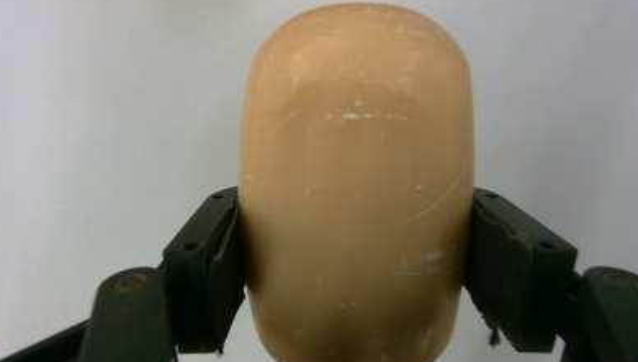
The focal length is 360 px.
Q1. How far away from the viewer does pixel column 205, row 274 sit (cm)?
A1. Pixel column 205, row 274 has a depth from the camera of 6.9 centimetres.

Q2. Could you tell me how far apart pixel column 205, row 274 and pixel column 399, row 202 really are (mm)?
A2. The segment joining pixel column 205, row 274 and pixel column 399, row 202 has a length of 42 millimetres.

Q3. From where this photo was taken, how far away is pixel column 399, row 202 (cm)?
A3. The camera sees pixel column 399, row 202 at a depth of 7.5 centimetres.

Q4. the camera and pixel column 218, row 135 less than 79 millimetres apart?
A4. No

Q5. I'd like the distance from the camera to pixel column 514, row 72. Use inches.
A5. The distance from the camera to pixel column 514, row 72 is 5.7 inches.

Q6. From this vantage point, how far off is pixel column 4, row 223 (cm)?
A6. From the viewpoint of this photo, pixel column 4, row 223 is 19.1 centimetres away.

